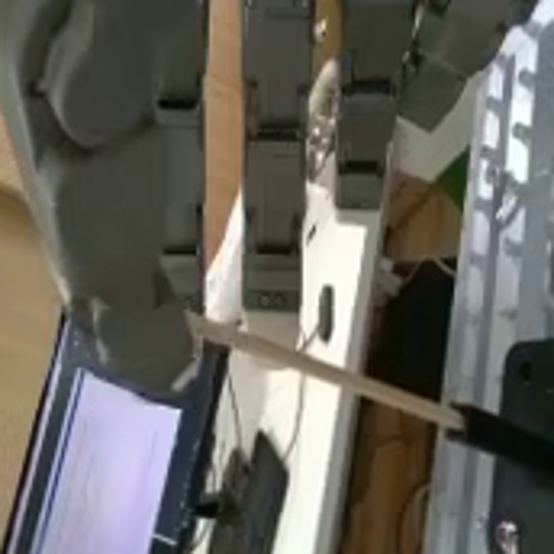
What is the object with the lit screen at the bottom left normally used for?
It is used for displaying information such as text and images.
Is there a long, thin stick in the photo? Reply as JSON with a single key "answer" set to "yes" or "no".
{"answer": "yes"}
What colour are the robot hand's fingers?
Dark grey
Camera-wise, the thin wooden chopstick @ <314, 368> or point <149, 439>, which is closer?
The thin wooden chopstick @ <314, 368>.
